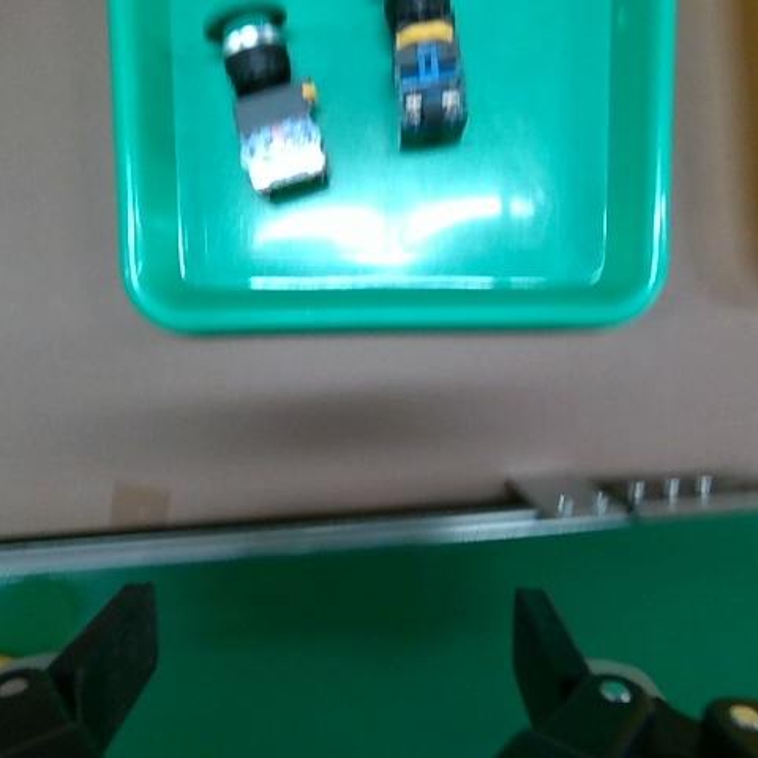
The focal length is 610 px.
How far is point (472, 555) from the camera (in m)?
0.24
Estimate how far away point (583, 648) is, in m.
0.25
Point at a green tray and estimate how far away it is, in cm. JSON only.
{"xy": [529, 225], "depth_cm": 30.3}
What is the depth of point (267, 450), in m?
0.31
